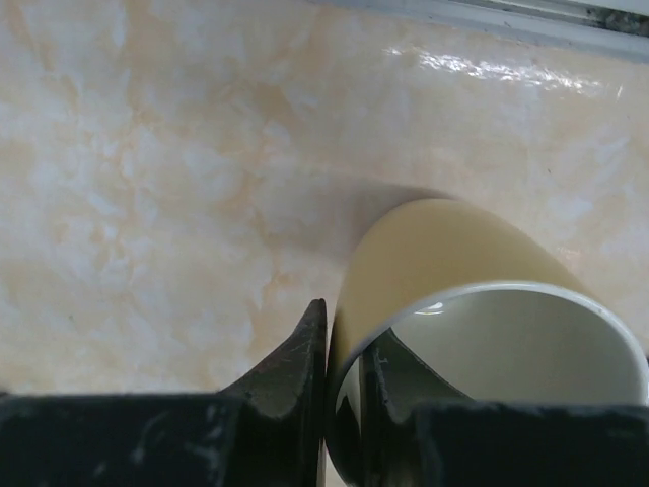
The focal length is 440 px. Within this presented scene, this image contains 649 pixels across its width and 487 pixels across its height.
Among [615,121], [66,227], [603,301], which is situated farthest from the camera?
[66,227]

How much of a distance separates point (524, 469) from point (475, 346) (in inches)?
5.98

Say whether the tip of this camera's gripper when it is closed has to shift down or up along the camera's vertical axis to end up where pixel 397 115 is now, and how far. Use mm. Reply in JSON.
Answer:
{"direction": "up", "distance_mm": 75}

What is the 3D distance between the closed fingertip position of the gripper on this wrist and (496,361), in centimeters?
6.4

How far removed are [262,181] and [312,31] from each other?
66 mm

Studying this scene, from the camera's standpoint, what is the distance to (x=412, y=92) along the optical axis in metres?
0.178

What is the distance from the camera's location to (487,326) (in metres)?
0.172

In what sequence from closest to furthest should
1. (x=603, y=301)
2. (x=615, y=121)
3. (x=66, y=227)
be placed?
(x=615, y=121) < (x=603, y=301) < (x=66, y=227)

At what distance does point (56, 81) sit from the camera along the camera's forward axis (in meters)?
0.197

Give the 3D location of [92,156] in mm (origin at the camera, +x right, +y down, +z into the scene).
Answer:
(-104, -39, 206)

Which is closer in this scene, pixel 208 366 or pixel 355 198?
pixel 355 198

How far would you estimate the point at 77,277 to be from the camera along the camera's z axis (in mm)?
229

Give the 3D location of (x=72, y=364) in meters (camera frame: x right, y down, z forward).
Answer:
(-0.137, 0.066, 0.249)

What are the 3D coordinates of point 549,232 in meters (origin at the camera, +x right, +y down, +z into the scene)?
(0.101, -0.005, 0.190)

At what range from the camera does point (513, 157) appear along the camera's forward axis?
181 millimetres

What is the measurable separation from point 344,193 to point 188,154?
7.1 cm

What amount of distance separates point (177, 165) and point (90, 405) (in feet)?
0.593

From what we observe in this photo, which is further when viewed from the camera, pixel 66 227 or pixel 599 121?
pixel 66 227

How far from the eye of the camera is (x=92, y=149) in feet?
0.674

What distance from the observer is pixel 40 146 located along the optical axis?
8.19 inches

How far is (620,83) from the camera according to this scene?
0.545ft

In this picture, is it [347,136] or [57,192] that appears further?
[57,192]

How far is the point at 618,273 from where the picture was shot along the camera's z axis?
0.191 m

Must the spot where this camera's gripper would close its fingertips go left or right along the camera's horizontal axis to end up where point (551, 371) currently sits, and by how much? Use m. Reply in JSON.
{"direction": "right", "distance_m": 0.069}

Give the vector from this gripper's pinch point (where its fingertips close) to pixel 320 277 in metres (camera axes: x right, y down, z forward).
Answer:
(-0.009, -0.005, 0.063)

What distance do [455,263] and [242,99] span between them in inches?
4.86
